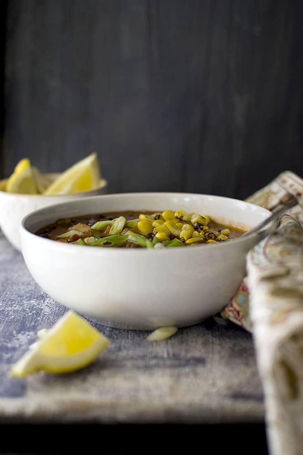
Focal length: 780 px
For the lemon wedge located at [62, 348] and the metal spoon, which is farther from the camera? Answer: the metal spoon
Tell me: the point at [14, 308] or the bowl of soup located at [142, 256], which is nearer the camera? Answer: the bowl of soup located at [142, 256]
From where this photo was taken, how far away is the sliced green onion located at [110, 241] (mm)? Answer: 524 millimetres
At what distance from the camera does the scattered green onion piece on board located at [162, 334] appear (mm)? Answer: 498 millimetres
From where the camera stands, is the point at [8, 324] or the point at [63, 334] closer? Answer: the point at [63, 334]
